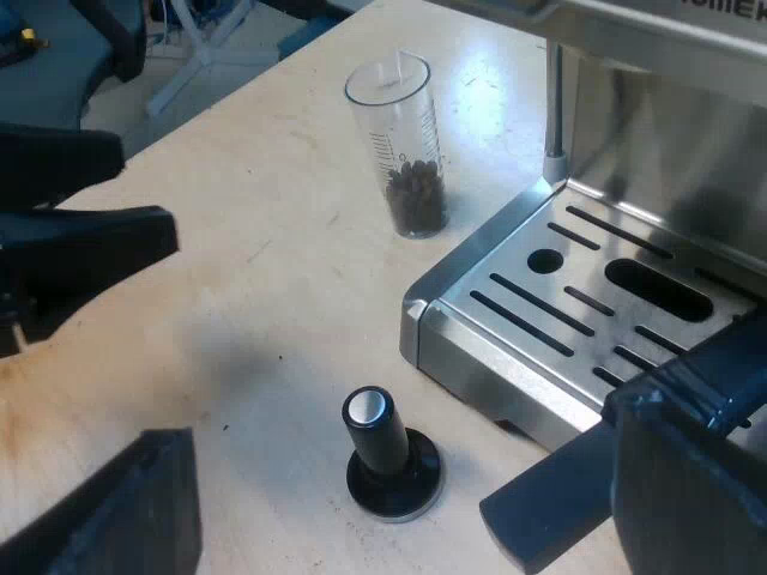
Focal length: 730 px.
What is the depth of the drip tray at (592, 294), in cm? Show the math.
True size ≈ 13.8 cm
Edges: (474, 406), (674, 233)
Size in the image = √((674 − 474)² + (406 − 233)²) = 264 px
Depth = focal length × true size / size in the image = 730 × 13.8 / 264 = 38.2 cm
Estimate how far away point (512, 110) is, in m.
0.574
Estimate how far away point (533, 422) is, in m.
0.354
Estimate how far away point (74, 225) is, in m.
0.295
